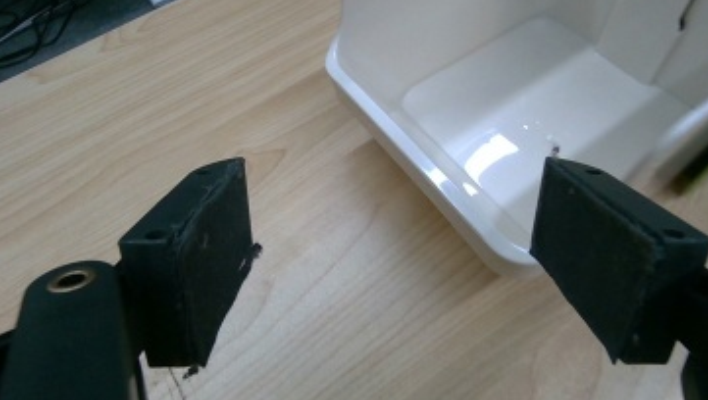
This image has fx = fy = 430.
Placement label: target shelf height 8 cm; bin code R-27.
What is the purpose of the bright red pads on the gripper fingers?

The pads are black, not red.

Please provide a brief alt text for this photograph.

An open robotic gripper is positioned above a wood-grain surface beside a glossy white container.

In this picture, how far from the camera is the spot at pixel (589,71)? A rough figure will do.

0.24 metres

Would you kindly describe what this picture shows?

The picture shows two dark gripper fingers held apart over a light wood-grain surface, with a shiny white open container at the upper right and dark cables in the upper left corner.

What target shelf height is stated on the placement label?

The stated target shelf height is 8 cm.

